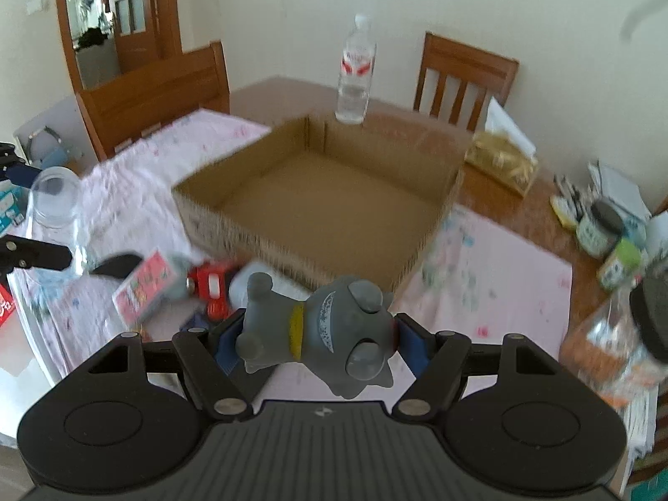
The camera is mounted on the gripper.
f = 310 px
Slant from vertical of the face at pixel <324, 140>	4°
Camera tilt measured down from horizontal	49°
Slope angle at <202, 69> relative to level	76°
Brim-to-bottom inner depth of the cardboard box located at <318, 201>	66 mm
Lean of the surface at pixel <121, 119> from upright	13°
